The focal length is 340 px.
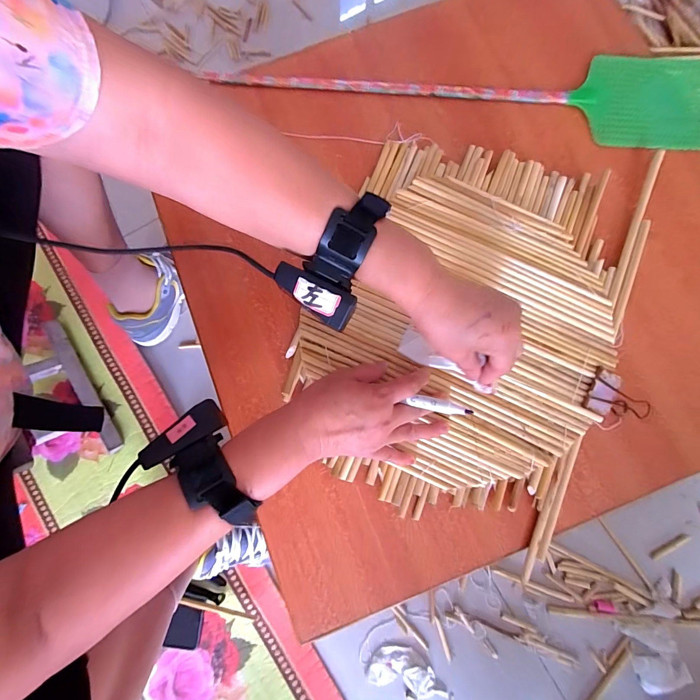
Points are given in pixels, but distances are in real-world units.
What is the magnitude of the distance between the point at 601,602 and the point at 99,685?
683 mm

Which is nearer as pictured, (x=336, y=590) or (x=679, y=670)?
(x=336, y=590)

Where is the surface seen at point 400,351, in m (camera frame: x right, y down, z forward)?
(0.055, 0.002, 0.381)

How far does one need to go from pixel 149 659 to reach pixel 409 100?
0.722 metres

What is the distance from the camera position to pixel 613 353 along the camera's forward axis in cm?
37.9

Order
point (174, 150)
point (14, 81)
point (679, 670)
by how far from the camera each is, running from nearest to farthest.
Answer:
point (14, 81)
point (174, 150)
point (679, 670)

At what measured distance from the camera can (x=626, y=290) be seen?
15.45 inches

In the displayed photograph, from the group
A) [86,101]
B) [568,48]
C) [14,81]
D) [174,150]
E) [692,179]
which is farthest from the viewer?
[568,48]

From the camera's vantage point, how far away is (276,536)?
0.376 meters

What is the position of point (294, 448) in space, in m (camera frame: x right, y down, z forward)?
(-0.046, 0.083, 0.289)

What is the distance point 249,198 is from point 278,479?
0.729ft

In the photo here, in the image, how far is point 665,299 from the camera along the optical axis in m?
0.410

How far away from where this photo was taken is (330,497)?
1.260ft

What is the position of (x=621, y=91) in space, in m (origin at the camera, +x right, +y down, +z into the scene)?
(0.359, -0.342, 0.454)

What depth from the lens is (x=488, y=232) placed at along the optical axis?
40.5 cm

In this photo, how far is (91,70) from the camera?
17.9 centimetres

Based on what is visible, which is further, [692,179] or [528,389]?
[692,179]

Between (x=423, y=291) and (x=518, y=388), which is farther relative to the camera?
(x=518, y=388)

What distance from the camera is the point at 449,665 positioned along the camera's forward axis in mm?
549

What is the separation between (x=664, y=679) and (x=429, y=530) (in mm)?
530

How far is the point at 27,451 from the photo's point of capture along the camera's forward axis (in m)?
0.461

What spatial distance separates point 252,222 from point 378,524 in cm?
32.6

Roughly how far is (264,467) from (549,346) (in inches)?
12.82
